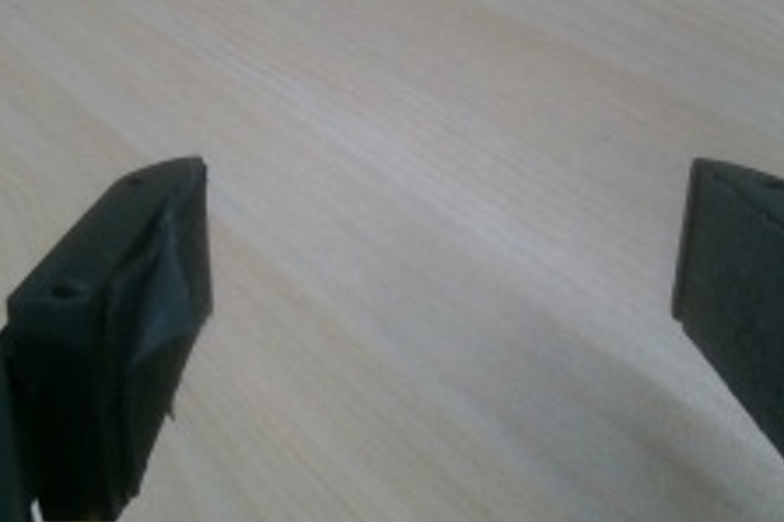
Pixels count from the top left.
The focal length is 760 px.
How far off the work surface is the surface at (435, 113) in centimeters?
0.0
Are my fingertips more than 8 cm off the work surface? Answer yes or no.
No.
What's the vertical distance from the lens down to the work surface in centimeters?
14.3
